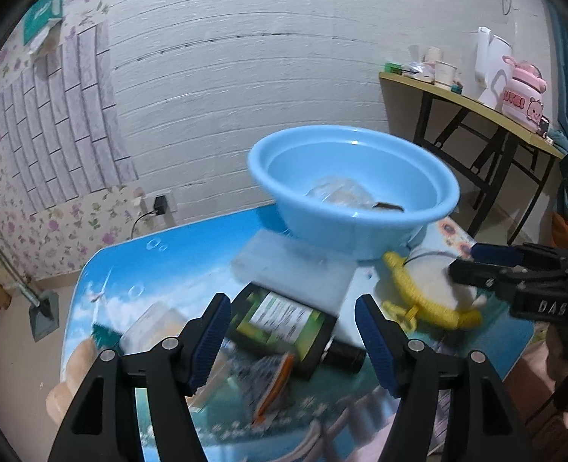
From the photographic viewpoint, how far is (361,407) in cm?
13.3

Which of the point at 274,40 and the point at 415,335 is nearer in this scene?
the point at 415,335

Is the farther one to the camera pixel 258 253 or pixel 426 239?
pixel 426 239

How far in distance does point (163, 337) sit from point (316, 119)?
2.490ft

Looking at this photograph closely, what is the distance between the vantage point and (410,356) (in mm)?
62

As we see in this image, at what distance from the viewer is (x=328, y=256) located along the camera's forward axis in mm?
218

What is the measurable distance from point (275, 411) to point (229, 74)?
0.74 m

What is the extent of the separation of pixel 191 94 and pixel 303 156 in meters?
0.47

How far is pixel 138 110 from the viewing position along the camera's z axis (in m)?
0.53

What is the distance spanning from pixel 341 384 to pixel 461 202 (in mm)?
1615

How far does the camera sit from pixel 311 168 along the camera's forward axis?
1.132ft

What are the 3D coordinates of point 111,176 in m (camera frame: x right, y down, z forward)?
(-0.598, -0.193, 0.622)

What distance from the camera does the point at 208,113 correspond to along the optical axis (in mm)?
612

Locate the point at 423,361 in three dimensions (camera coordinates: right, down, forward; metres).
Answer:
(0.046, 0.043, 0.058)

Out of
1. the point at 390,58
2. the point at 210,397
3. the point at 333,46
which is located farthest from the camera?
the point at 390,58

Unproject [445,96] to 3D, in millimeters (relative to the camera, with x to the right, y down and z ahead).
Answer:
(416, -357, 418)

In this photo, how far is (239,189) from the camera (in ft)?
2.69

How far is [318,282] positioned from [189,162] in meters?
0.66

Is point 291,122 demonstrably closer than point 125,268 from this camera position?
No

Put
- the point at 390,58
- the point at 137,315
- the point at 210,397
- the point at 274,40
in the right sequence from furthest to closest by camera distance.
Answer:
the point at 390,58 > the point at 274,40 > the point at 137,315 > the point at 210,397

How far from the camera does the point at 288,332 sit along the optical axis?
0.17 m

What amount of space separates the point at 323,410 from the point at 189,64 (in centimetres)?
76.8

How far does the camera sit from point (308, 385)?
0.497 feet
